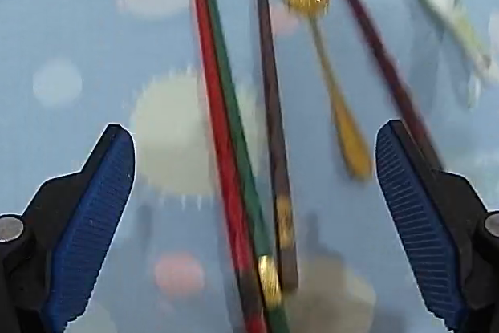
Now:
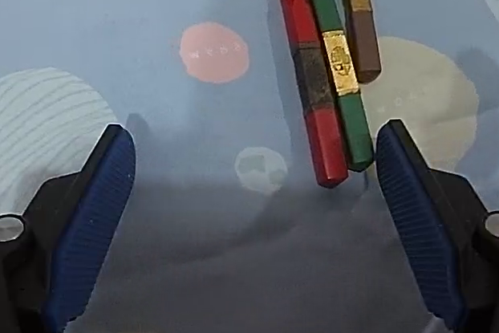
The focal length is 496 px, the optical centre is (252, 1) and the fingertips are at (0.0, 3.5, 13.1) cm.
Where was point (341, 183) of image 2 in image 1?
out of view
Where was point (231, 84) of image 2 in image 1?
[191, 298]
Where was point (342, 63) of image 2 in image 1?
[271, 281]
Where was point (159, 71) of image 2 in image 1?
[141, 287]
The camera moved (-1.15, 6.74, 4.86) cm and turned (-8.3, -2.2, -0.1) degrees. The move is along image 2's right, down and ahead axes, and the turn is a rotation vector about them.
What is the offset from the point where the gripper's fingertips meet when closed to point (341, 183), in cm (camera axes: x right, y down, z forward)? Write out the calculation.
Match in image 1: out of view, so can't triangulate
Depth by eye: about 12.4 cm
Right of the camera: about 2.3 cm
Down from the camera: about 4.8 cm
Offset = (right, down, depth) - fingertips = (2.3, 4.8, 12.4) - (0.0, 3.5, 13.1) = (2.3, 1.3, -0.7) cm
Between the fingers? maybe
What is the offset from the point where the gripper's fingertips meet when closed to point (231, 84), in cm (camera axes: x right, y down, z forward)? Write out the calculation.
Match in image 1: (191, 298)
Lens distortion: too large to triangulate
Depth by eye: about 13.6 cm
Right of the camera = (x - centre x) * depth / focal length = (231 - 252) * 13.6 / 496 = -0.6 cm
Down from the camera = (y - centre y) * depth / focal length = (84 - 1) * 13.6 / 496 = 2.3 cm
Offset = (right, down, depth) - fingertips = (-0.6, 2.3, 13.6) - (0.0, 3.5, 13.1) = (-0.6, -1.2, 0.5) cm
Between the fingers? maybe
